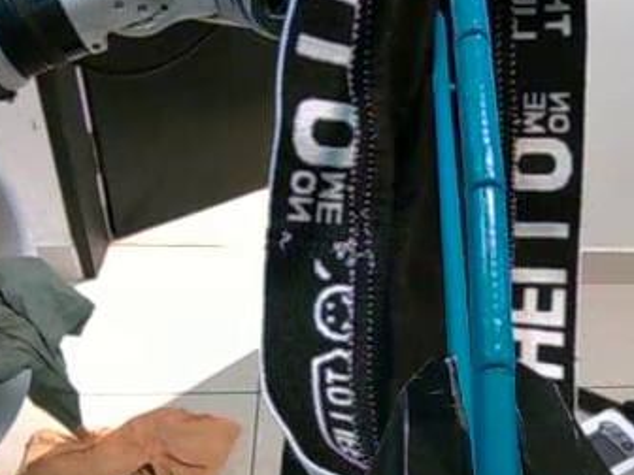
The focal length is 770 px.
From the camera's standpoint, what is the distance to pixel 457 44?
3.48 inches

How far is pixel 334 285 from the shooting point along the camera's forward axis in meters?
0.17

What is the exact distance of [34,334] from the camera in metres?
0.97

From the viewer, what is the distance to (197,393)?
4.321 ft

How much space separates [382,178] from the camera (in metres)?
0.17

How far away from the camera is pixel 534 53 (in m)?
0.18

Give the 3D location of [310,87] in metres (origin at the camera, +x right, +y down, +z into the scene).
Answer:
(-0.001, -0.033, 0.175)

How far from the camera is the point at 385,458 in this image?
76mm

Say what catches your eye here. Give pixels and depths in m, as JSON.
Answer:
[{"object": "blue bar", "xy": [485, 215], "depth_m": 0.077}]

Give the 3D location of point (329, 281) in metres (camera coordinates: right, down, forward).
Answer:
(0.003, 0.010, 0.171)

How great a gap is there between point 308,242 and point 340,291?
0.01 meters

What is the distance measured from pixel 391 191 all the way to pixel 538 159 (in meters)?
0.04

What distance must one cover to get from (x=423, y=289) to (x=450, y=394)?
7.3 cm

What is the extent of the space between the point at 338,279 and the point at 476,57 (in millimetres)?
90

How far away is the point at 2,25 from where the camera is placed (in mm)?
402
